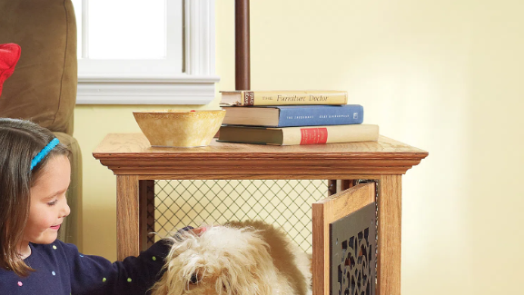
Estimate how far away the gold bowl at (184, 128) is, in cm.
309.3
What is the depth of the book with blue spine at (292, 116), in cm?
316.4
